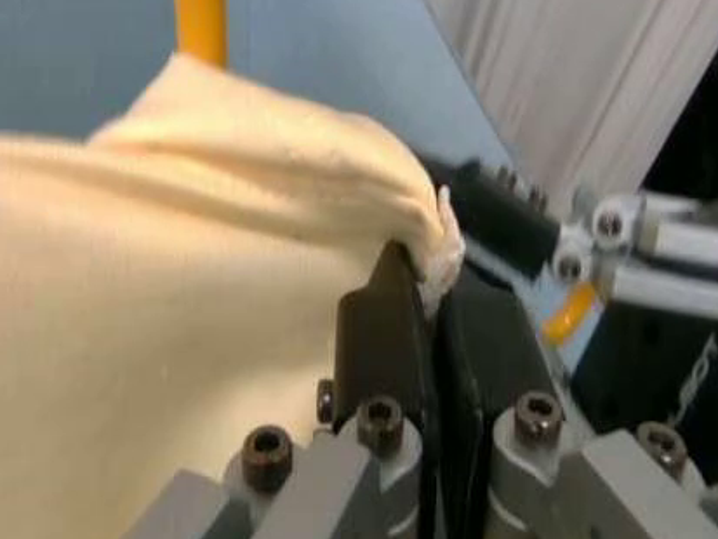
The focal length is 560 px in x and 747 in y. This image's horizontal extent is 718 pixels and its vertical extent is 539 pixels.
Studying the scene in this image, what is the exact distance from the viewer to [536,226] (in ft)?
0.531

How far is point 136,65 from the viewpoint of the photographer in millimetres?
576

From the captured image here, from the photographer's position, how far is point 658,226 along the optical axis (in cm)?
15.3

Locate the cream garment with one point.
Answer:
(73, 386)

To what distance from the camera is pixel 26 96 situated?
1.688 ft

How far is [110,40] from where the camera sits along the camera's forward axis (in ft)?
1.791

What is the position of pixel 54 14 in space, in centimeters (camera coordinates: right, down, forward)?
(-27.0, -16.9, 50.1)

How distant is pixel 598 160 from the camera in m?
0.968

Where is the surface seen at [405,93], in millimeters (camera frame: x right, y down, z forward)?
(44, -124, 533)

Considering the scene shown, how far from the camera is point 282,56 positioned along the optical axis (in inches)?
23.92

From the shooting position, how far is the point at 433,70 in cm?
53.5

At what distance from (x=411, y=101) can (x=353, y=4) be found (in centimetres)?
9.2
